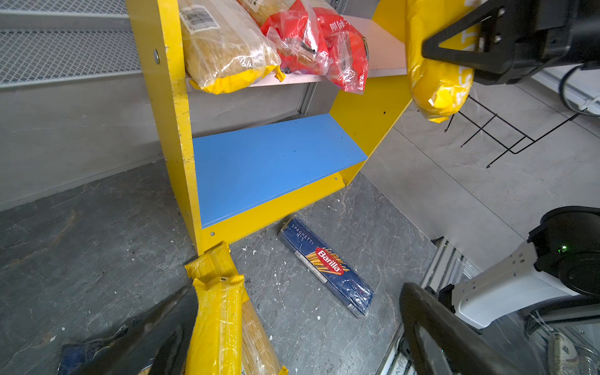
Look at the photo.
(1) With a dark bar growing down from the image's top, would the dark blue Barilla packet at [328, 266] stay uncovered longer than the yellow spaghetti packet at [217, 325]?
Solution: no
(2) If two balls were rolled at equal speed straight from the camera, one to the dark blue Barilla packet at [328, 266] and one to the plump yellow packet at [435, 87], which object would be hit first, the dark blue Barilla packet at [328, 266] or the plump yellow packet at [435, 87]?
Solution: the plump yellow packet
(3) If a robot sorting these two by position mixed up its rule and ordered them right-to-left instead of left-to-right, which comes first, the dark blue Barilla packet at [328, 266] or the pale yellow-ended packet at [224, 48]?
Solution: the dark blue Barilla packet
(4) In a swap of the dark blue Barilla packet at [328, 266] and the plump yellow packet at [435, 87], is the dark blue Barilla packet at [328, 266]'s trip across the image toward the left or right?
Solution: right
(5) Filling the blank in 'the plump yellow packet at [435, 87] is to the ___ of the pale yellow-ended packet at [224, 48]', which word makes it true, left or right?
Solution: right
(6) In pixel coordinates where y counts downward from the top row, which of the dark blue Barilla packet at [328, 266] or the plump yellow packet at [435, 87] has the larger y value?
Solution: the dark blue Barilla packet
